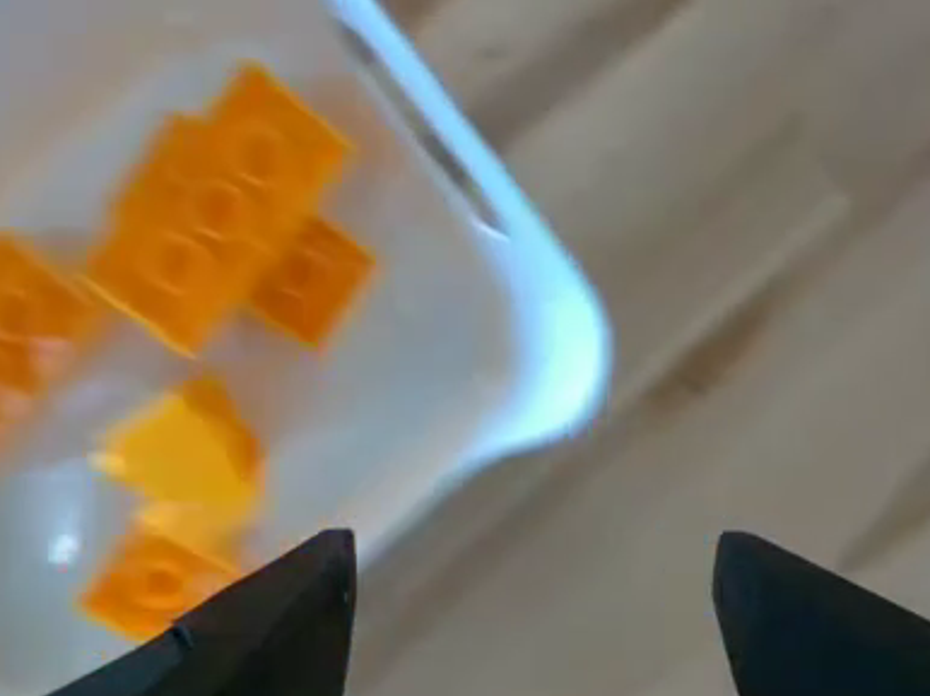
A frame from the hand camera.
**A vertical partition drawn in the image halfway between the yellow-orange block at (x=160, y=576) and the orange block at (x=15, y=321) splits the picture in two. Which part holds the orange block at (x=15, y=321): right or left?**
left

**Would a gripper starting at the left edge of the image have more or less risk of hitting the orange block at (x=15, y=321) than one at the right edge?**
more

